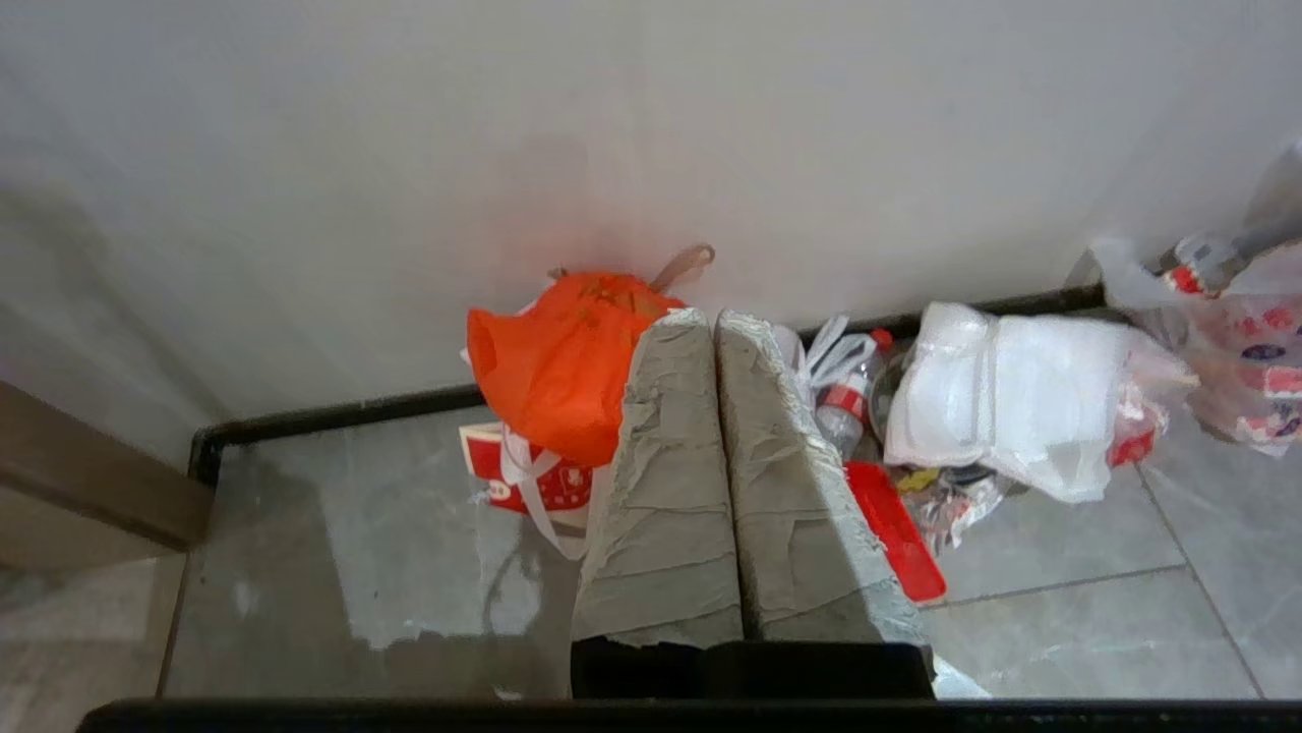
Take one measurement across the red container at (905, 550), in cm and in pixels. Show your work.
Real size ≈ 16.9 cm
Endpoints: (858, 462), (931, 598)
Size in pixels = sqrt((931 - 858)^2 + (598 - 462)^2) = 154 px
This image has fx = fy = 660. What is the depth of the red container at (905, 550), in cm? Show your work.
Distance from the camera = focal length * real size / size in pixels = 660 * 16.9 / 154 = 72.4 cm
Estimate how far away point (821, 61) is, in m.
0.534
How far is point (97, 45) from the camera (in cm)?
44.3
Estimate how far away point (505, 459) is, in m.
0.631
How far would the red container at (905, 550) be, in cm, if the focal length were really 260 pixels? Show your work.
Distance from the camera = focal length * real size / size in pixels = 260 * 16.9 / 154 = 28.5 cm
